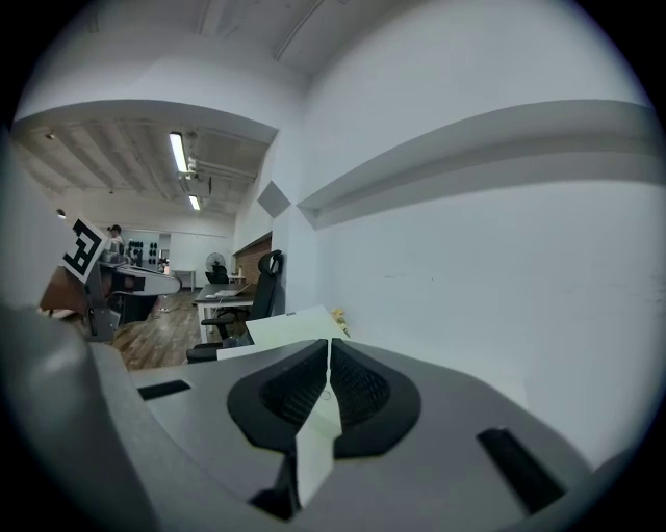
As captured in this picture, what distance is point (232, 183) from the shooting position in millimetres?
3247

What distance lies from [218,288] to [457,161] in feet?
7.73

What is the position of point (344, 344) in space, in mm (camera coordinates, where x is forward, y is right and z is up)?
(95, 7, -54)

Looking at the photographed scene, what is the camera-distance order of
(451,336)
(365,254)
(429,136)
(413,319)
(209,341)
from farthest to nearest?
(209,341) → (365,254) → (413,319) → (451,336) → (429,136)

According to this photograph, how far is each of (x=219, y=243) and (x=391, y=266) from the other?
5883 mm

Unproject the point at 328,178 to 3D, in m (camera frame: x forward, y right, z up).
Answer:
(0.726, -0.030, 0.415)

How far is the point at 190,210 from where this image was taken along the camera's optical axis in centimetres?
412.7

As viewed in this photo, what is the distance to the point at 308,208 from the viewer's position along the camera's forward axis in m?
1.06

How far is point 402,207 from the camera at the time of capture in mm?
595

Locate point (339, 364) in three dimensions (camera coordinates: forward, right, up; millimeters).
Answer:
(90, 3, -66)

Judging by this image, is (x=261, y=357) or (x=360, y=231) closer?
(x=261, y=357)

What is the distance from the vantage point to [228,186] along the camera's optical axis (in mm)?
3349

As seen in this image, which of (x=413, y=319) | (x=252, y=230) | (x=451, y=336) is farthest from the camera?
(x=252, y=230)

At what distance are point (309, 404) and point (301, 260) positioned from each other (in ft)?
3.17

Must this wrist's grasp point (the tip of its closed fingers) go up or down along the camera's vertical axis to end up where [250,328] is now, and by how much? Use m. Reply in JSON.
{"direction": "down", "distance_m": 0.124}

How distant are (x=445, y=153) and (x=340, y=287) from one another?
76.4cm

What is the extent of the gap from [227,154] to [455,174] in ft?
12.08

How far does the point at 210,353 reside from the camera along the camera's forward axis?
1.841ft

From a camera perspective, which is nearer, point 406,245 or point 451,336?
point 451,336

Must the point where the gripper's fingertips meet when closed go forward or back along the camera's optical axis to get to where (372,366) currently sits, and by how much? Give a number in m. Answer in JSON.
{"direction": "back", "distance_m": 0.036}

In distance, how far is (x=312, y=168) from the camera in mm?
861

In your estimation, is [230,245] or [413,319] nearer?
[413,319]

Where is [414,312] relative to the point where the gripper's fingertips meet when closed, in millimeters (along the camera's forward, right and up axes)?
(421, 302, -133)

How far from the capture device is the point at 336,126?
0.71 meters

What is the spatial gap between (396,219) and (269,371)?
0.66 metres

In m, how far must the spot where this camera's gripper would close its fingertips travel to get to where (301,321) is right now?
0.43

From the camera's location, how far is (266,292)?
0.88 meters
